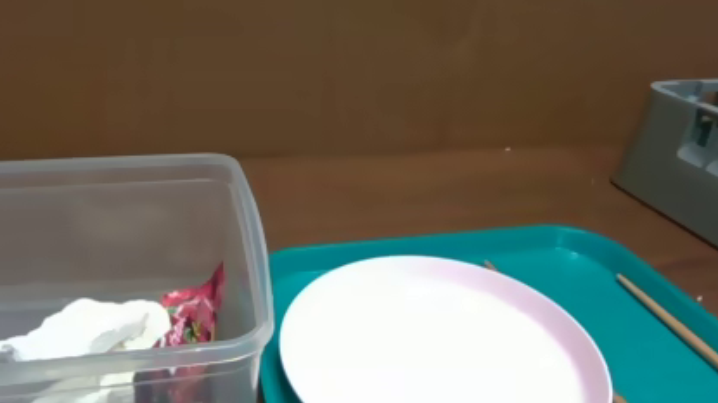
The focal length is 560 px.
Find the distance between pixel (556, 111) and the camera. Answer in centimeters. Answer in JSON.
=> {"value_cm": 69.9}
Check the photo: how much farther is pixel (18, 101) than pixel (288, 286), in centimeters? Answer in JSON.
=> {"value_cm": 12.5}
Of the two, pixel (635, 97) and pixel (345, 339), which one is farther back? Answer in JSON.
=> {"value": "pixel (635, 97)"}
Which of these two is further from the camera: pixel (52, 346), pixel (267, 184)? Answer in JSON.
=> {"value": "pixel (267, 184)"}
Estimate the true distance between pixel (267, 184) and pixel (288, 286). Answer in centimeters. Answer in JSON.
=> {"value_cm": 18.3}
